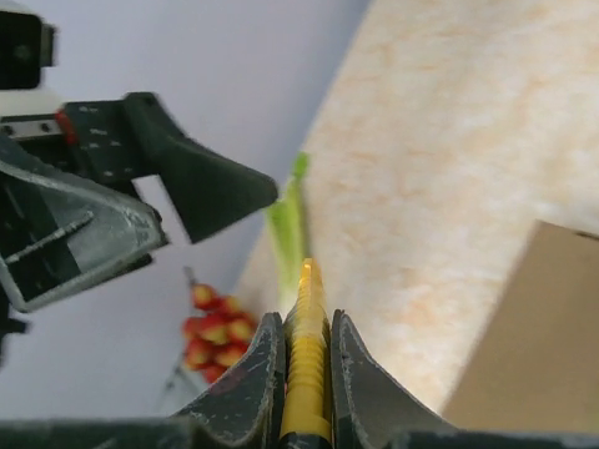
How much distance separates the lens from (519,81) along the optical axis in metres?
0.549

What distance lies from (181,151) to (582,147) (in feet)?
1.262

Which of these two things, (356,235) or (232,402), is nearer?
(232,402)

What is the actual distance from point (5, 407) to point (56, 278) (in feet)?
2.108

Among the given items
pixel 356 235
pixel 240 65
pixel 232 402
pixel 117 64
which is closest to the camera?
pixel 232 402

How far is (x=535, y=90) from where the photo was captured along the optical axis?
527 millimetres

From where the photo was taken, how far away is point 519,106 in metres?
0.536

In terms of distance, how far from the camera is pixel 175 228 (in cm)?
79.6

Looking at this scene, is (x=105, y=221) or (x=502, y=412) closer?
(x=105, y=221)

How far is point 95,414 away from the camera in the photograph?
797mm

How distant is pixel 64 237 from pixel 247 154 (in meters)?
0.637

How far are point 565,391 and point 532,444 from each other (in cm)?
39.5

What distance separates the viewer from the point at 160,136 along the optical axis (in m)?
0.293

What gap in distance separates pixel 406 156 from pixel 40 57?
17.80 inches

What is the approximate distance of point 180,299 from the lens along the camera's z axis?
0.832m

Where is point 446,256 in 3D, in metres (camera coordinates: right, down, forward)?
(0.162, 0.035, 0.530)

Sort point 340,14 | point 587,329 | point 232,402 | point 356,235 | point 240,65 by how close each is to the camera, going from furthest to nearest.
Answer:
point 340,14 → point 240,65 → point 356,235 → point 587,329 → point 232,402

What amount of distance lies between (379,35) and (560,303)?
55.1 centimetres

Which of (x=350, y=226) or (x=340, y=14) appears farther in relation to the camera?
(x=340, y=14)

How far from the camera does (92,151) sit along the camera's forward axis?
10.94 inches

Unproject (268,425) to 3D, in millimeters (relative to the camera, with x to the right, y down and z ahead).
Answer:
(-5, 32, 77)

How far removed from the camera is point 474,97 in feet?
1.932

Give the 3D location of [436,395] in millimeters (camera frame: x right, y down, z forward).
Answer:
(137, 172, 473)
